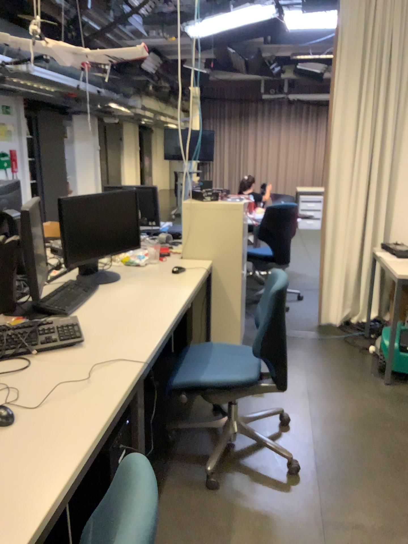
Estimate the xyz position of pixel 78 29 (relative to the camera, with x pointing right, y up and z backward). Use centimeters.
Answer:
(-92, 175, -331)

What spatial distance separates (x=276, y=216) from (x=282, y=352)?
87.7 inches

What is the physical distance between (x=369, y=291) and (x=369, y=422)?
4.85 feet

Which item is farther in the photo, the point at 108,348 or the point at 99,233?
the point at 99,233

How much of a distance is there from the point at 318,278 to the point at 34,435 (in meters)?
3.11

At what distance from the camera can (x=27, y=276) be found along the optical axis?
6.08 ft

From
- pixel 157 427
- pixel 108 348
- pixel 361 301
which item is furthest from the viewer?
pixel 361 301

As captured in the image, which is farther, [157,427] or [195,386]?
[157,427]

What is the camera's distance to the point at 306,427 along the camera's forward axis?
2471 mm

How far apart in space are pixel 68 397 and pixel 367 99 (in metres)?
3.14

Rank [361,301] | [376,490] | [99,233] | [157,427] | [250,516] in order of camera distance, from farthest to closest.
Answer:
[361,301] > [99,233] > [157,427] > [376,490] > [250,516]

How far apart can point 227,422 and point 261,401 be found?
16.7 inches

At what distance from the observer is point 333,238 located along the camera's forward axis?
3744 millimetres

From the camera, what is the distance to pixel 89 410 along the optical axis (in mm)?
1294

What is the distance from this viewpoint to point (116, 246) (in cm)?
264

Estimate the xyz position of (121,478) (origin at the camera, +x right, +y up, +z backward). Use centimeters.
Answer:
(-16, -40, -88)

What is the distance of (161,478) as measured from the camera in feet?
6.67

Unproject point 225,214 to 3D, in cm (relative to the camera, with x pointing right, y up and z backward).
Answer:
(13, 37, -300)

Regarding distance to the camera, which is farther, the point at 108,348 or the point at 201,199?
the point at 201,199

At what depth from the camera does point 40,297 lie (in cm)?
216

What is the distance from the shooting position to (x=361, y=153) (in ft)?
11.7

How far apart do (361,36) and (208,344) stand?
2.55 meters

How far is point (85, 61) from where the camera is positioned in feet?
9.97
